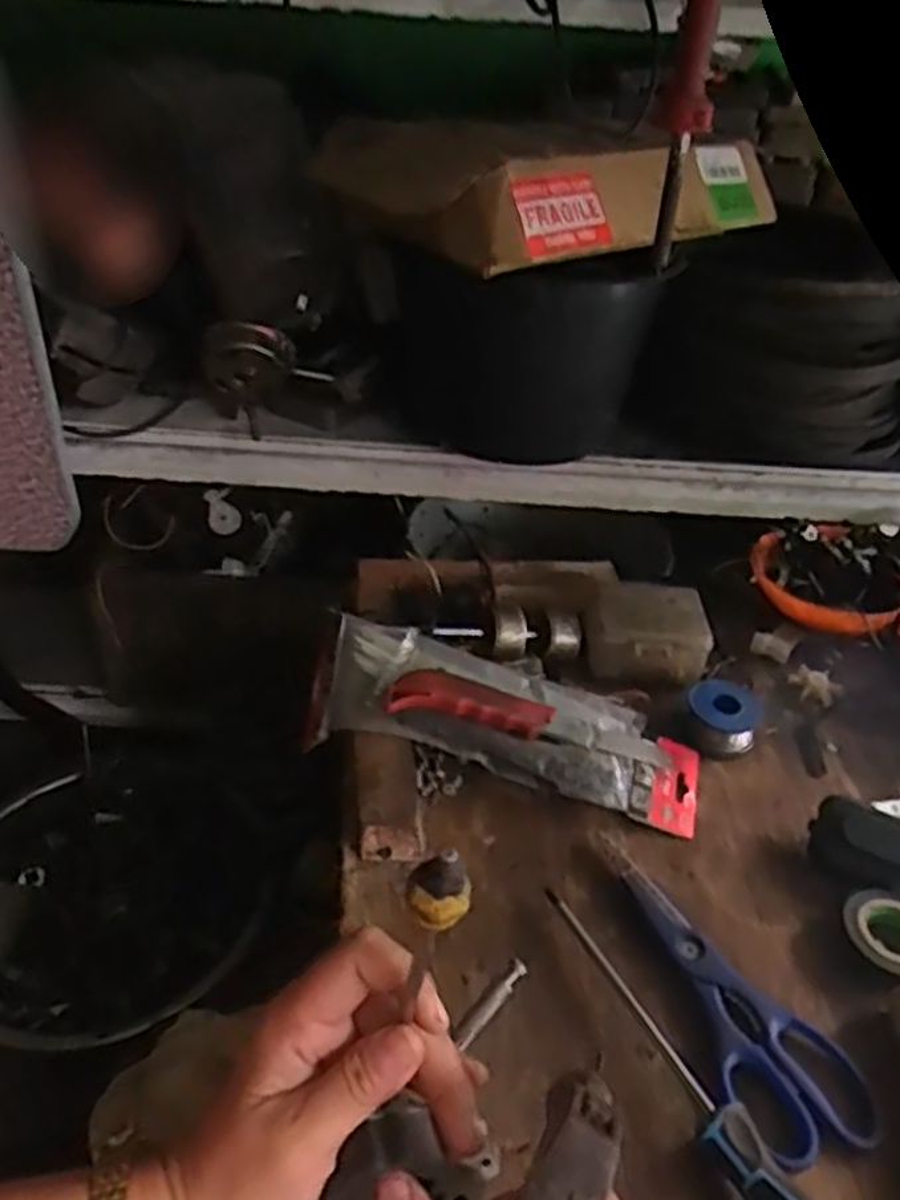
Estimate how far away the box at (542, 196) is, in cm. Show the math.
Opposite edges: (320, 184), (776, 208)
Actual span across the view ≈ 37.3 cm
Span in pixels = √((776 − 320)² + (208 − 184)²) = 457 px
Focal length ≈ 890 px
Depth = focal length × actual span ÷ span in pixels = 890 × 37.3 ÷ 457 = 72.6 cm
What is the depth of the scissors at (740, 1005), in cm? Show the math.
Opposite edges: (603, 841), (875, 1147)
Actual span across the view ≈ 23.6 cm
Span in pixels = √((875 − 603)² + (1147 − 841)²) = 409 px
Depth = focal length × actual span ÷ span in pixels = 890 × 23.6 ÷ 409 = 51.4 cm
